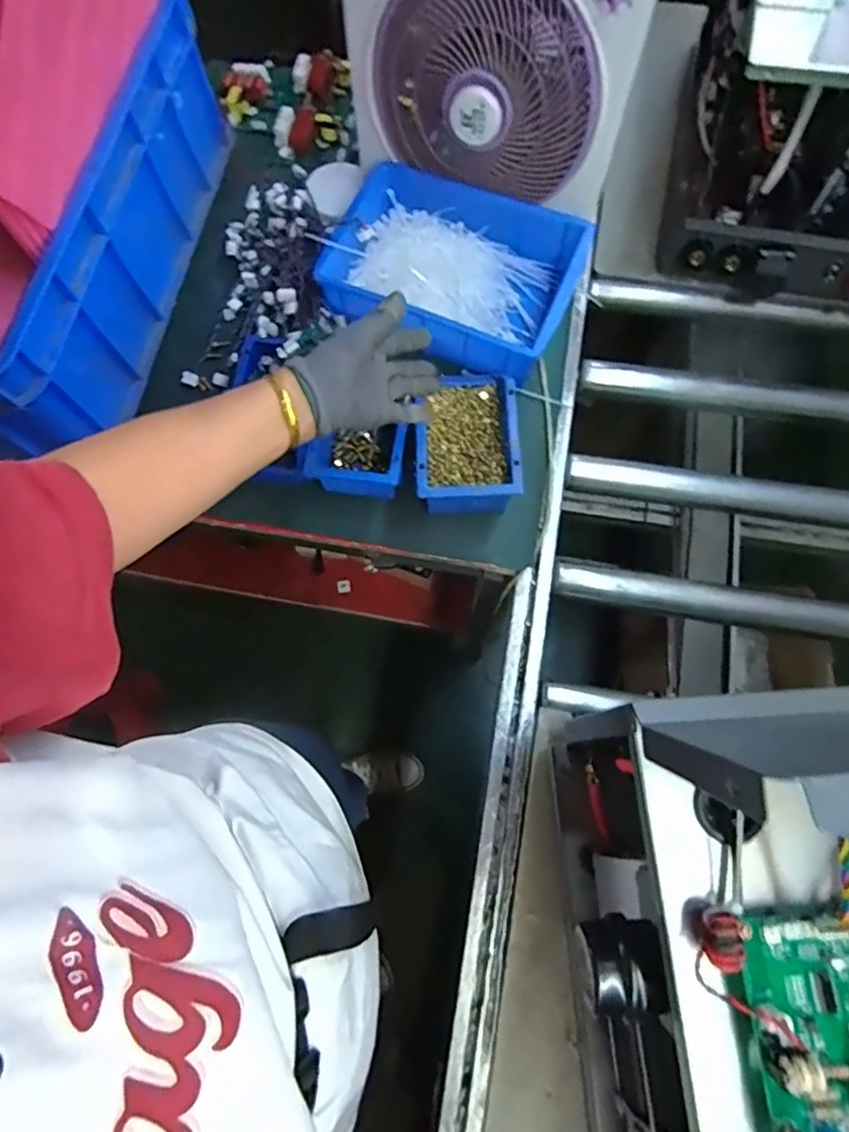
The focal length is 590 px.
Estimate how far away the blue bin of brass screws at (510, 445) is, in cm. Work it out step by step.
Endpoints: (468, 375), (468, 513)
True span ≈ 16.3 cm
Span in pixels = 513 − 375 = 138 px
Distance from the camera = focal length × true span ÷ span in pixels = 590 × 16.3 ÷ 138 = 69.7 cm
